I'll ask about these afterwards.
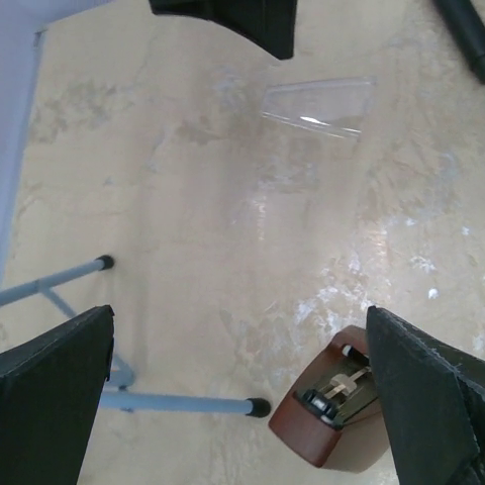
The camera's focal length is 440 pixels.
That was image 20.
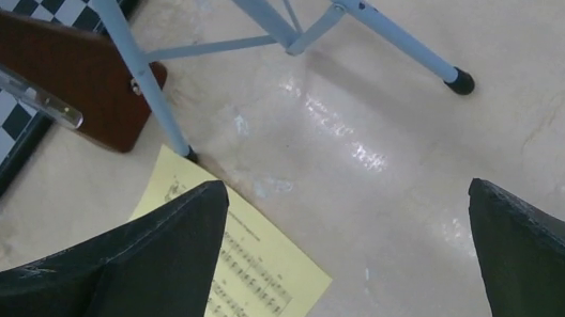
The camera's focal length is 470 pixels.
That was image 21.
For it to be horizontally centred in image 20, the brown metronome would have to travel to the left.
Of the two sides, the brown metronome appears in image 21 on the left.
